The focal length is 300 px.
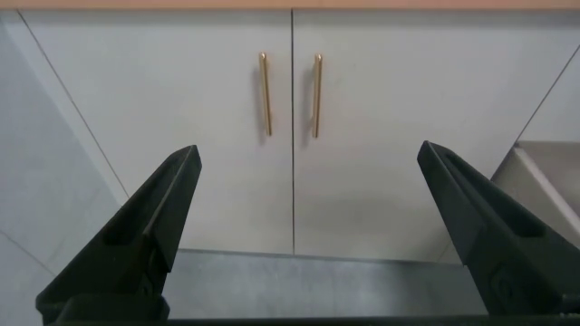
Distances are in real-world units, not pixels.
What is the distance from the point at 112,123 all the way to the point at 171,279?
623mm

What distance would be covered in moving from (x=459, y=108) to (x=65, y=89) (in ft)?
2.322

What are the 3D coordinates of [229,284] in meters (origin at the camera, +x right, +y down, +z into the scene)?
(-0.200, 0.398, 0.981)

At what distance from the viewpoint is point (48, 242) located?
56.1 centimetres

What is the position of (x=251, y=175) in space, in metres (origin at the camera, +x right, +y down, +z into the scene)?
(-0.086, 0.022, 0.671)

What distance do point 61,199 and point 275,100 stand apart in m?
0.475

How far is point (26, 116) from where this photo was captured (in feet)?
1.660

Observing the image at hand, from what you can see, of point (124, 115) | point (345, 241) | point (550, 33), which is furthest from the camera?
point (345, 241)

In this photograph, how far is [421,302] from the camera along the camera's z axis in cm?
92.3

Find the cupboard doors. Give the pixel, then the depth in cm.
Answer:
(286, 181), 68.0 cm

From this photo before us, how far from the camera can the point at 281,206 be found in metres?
0.747

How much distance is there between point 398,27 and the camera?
1.388ft

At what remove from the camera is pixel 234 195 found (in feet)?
2.379

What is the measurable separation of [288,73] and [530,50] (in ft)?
1.207

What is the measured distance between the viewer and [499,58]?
44.9 cm

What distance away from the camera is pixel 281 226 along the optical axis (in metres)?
0.816

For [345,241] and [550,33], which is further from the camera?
[345,241]

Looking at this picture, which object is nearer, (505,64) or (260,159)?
(505,64)
